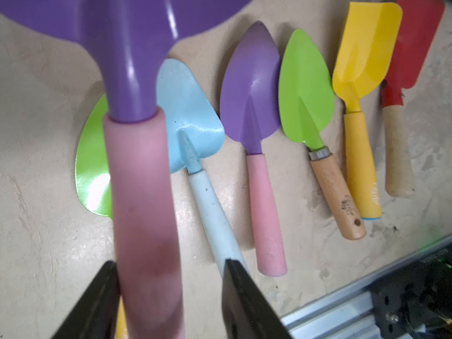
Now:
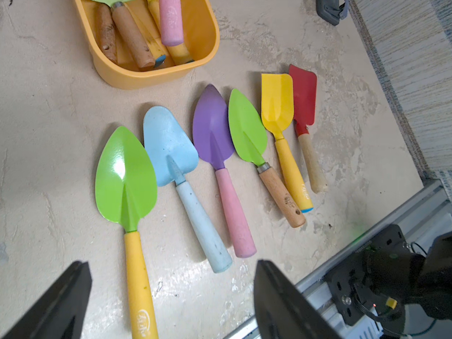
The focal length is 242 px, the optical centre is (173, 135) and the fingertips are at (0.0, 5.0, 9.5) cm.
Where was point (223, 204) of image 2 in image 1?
[251, 202]
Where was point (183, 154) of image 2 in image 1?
[203, 132]
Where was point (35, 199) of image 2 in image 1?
[0, 183]
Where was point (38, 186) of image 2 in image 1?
[2, 167]
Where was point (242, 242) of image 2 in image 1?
[270, 259]
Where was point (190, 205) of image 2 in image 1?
[205, 205]
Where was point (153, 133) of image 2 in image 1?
[161, 99]
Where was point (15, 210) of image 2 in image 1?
out of view
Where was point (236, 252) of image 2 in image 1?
[259, 268]
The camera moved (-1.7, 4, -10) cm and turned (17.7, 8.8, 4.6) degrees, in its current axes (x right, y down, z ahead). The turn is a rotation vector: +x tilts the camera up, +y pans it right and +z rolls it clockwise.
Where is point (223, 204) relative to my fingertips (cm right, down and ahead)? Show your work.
Match in image 1: (251, 202)
Lens distortion: small
With the camera's turn undone = (251, 202) rotated by (-17.7, -8.8, -4.6) degrees = (228, 282)
Parallax in y = 282 − 204 = 78 px
Pixels from centre = 282 − 135 = 147 px
Depth = (focal length × move down − pixels from centre × move ahead) / parallax = (242 × 4 − 147 × (-10)) / 78 = (968 − (-1470)) / 78 = 2438 / 78 = 31.3 cm
Right of the camera ≈ 6.5 cm
Down from the camera ≈ 8.3 cm
From the fingertips = (right, down, depth) − fingertips = (6.5, 8.3, 31.3) − (0.0, 5.0, 9.5) = (6.5, 3.3, 21.8) cm
If I closed now, would that point be between the fingertips? no
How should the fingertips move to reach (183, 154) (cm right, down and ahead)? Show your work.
Match in image 1: (203, 132)
Lens distortion: small
With the camera's turn undone = (203, 132) rotated by (-17.7, -8.8, -4.6) degrees = (169, 208)
Parallax in y = 208 − 154 = 54 px
Pixels from centre = 208 − 135 = 73 px
Depth = (focal length × move down − pixels from centre × move ahead) / parallax = (242 × 4 − 73 × (-10)) / 54 = (968 − (-730)) / 54 = 1698 / 54 = 31.4 cm
Right of the camera ≈ 1.3 cm
Down from the camera ≈ 2.3 cm
From the fingertips = (right, down, depth) − fingertips = (1.3, 2.3, 31.4) − (0.0, 5.0, 9.5) = (1.3, -2.7, 21.9) cm
If I closed now, would that point be between the fingertips? no
